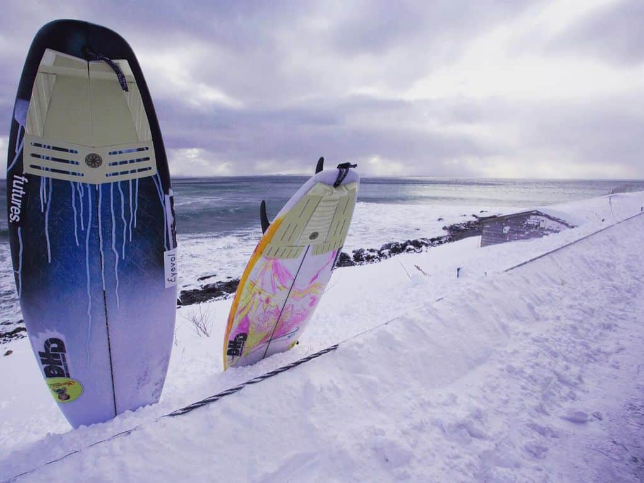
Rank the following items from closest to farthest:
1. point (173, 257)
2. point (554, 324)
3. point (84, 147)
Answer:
point (84, 147), point (173, 257), point (554, 324)

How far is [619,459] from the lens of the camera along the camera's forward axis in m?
1.66

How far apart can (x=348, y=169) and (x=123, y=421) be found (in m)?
2.15

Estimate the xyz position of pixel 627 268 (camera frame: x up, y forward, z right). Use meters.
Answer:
(-0.37, 4.71, 4.19)

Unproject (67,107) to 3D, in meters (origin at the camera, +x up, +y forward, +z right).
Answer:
(0.70, 1.74, -1.33)

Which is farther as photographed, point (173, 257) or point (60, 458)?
point (173, 257)

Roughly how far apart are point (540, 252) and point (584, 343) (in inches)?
111

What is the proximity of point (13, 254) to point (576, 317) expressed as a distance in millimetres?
4252

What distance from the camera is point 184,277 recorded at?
866cm

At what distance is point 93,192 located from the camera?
6.22 feet

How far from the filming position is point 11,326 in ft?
19.2

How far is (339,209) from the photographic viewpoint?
2.58 m

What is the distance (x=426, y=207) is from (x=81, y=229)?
27.7 meters

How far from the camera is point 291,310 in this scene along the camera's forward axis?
280cm

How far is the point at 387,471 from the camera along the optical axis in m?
1.50

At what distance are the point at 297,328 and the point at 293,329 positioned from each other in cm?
4

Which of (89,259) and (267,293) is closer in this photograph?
(89,259)

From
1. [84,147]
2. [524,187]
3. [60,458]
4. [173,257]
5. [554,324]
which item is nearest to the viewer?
[60,458]

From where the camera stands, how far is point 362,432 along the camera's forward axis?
5.47ft

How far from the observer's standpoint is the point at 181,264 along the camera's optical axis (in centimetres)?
998

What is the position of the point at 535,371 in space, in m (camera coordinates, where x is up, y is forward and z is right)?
(-0.86, 2.24, 1.40)

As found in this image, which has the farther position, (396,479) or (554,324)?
(554,324)

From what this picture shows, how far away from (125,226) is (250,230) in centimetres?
1420
